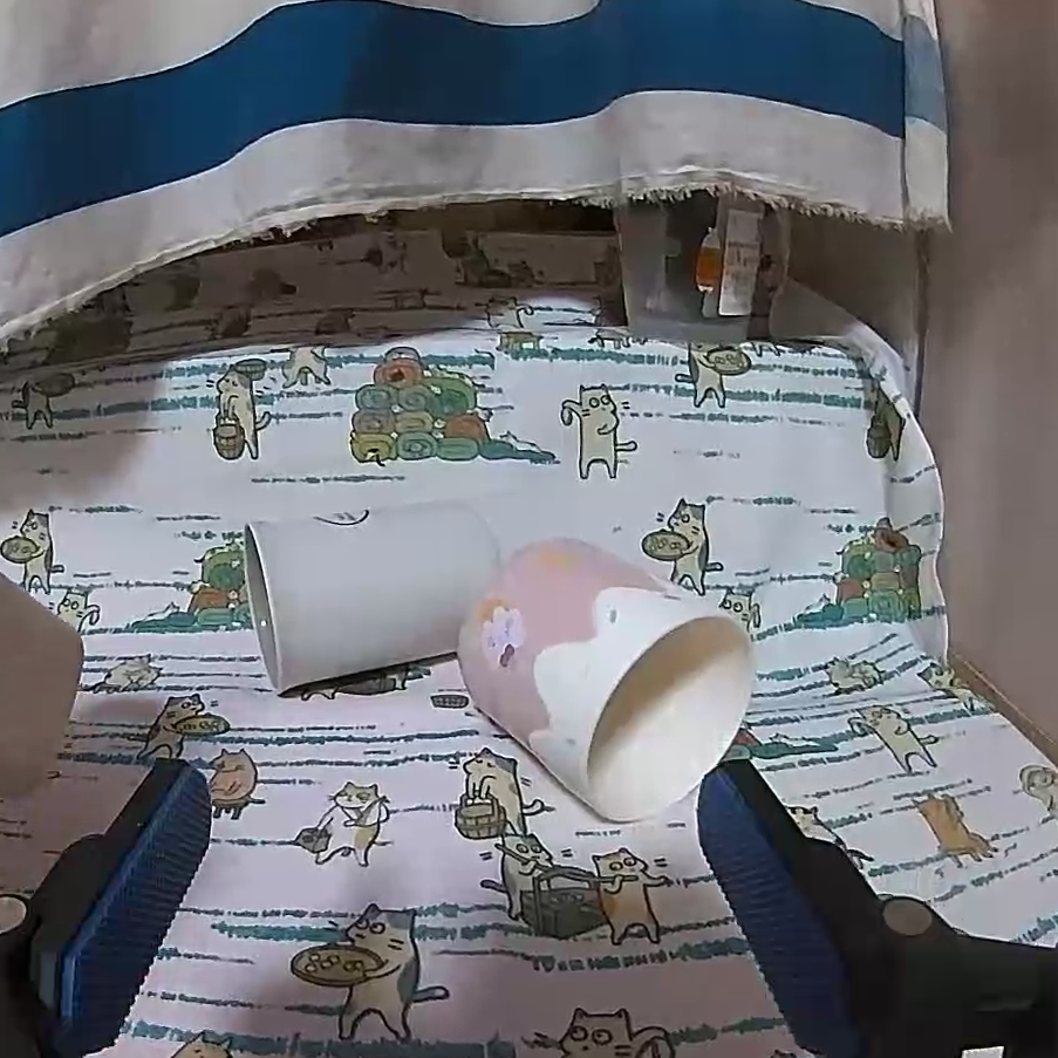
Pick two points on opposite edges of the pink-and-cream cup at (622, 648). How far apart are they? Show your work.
True size ≈ 7.3 cm
Edges: (536, 756), (672, 587)
Size in pixels = √((672 − 536)² + (756 − 587)²) = 217 px
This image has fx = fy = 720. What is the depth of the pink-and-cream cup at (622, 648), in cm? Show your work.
Distance = focal length × true size / size in pixels = 720 × 7.3 / 217 = 24.2 cm
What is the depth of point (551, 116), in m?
0.346
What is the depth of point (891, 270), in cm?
36.2
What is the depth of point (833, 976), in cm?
6.3
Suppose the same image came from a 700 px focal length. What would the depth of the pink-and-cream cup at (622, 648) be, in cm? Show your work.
Distance = focal length × true size / size in pixels = 700 × 7.3 / 217 = 23.5 cm
